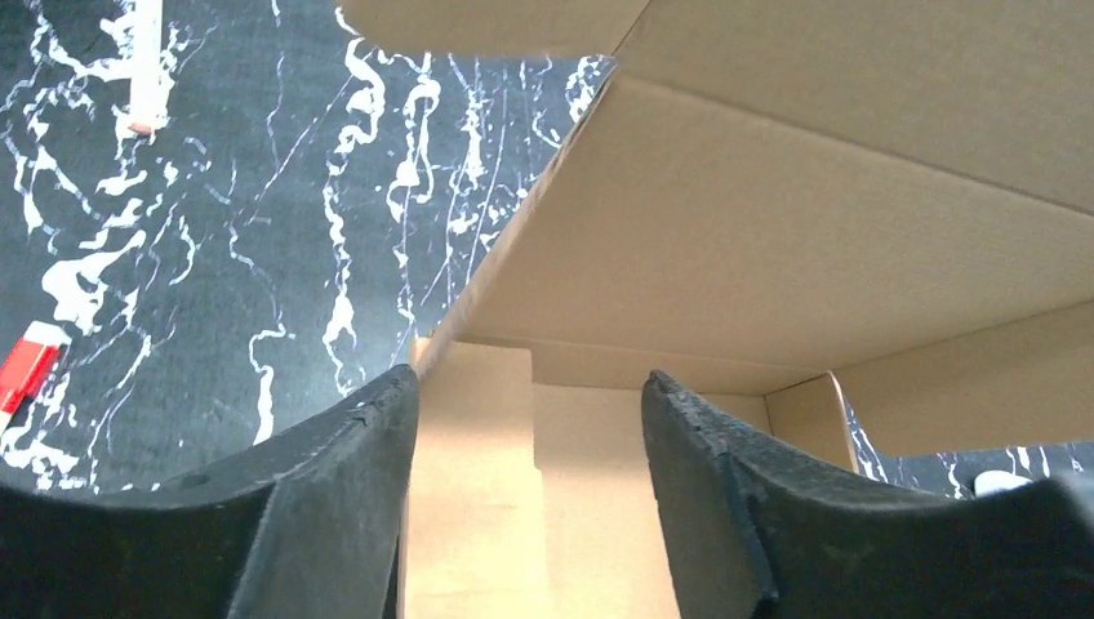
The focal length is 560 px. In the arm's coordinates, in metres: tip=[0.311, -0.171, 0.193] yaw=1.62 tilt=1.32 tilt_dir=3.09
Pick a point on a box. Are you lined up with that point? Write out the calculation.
Box: pixel (799, 235)
Where the gripper would land if lowered vertically: (442, 449)
Error right in the image ≈ 0.084 m
Error up in the image ≈ 0.051 m
Image right, in the arm's axes = (cos(yaw), sin(yaw)) = (cos(1.62), sin(1.62)) = (-0.049, 0.999)
Image up, in the arm's axes = (-sin(yaw), cos(yaw)) = (-0.999, -0.049)
Move = error right × image right + error up × image up = 0.084 × (-0.049, 0.999) + 0.051 × (-0.999, -0.049) = (-0.055, 0.081) m
Goal = tip + move = (0.311, -0.171) + (-0.055, 0.081) = (0.256, -0.090) m
Length of the move = √((-0.055)² + 0.081²) = 0.098 m
Lined up (within 0.02 m)? 0.098 ≥ 0.02, so no
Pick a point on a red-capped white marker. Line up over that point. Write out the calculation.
Red-capped white marker: pixel (35, 353)
Where the gripper would land if lowered vertically: (442, 449)
Error right in the image ≈ -0.174 m
Error up in the image ≈ 0.041 m
Image right, in the arm's axes = (cos(yaw), sin(yaw)) = (cos(1.62), sin(1.62)) = (-0.049, 0.999)
Image up, in the arm's axes = (-sin(yaw), cos(yaw)) = (-0.999, -0.049)
Move = error right × image right + error up × image up = -0.174 × (-0.049, 0.999) + 0.041 × (-0.999, -0.049) = (-0.032, -0.176) m
Goal = tip + move = (0.311, -0.171) + (-0.032, -0.176) = (0.279, -0.347) m
Length of the move = √((-0.032)² + (-0.176)²) = 0.179 m
Lined up before moving (within 0.02 m)? 0.179 ≥ 0.02, so no
